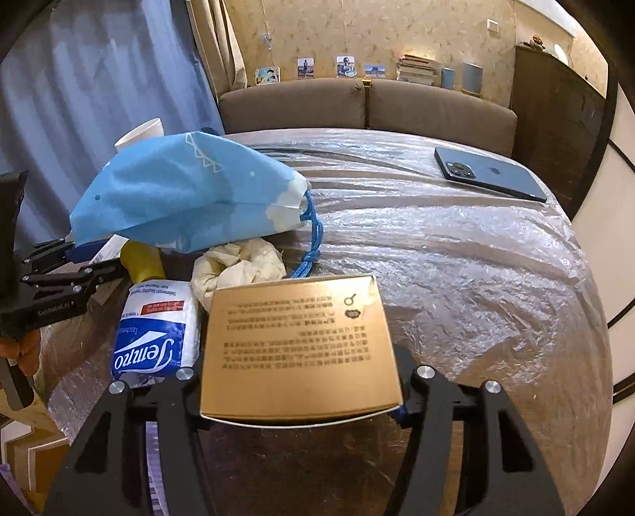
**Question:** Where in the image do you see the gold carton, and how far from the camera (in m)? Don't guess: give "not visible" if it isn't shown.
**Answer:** (298, 341), 0.067 m

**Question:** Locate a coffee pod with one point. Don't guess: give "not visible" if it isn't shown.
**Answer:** not visible

